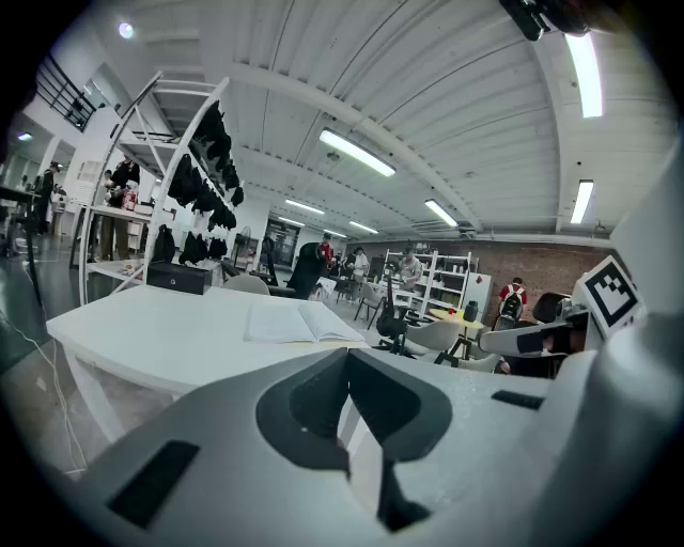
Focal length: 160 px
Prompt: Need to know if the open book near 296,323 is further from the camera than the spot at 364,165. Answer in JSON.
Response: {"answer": false}

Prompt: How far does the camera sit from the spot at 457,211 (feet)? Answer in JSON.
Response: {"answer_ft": 10.5}

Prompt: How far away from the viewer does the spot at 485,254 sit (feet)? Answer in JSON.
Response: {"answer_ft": 11.0}

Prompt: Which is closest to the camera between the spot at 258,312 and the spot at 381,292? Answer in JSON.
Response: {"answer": "spot at 258,312"}

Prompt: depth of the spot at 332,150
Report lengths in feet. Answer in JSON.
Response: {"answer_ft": 7.8}

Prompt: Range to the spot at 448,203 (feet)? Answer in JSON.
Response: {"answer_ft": 10.0}

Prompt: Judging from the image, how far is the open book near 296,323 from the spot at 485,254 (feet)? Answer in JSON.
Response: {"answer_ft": 15.7}

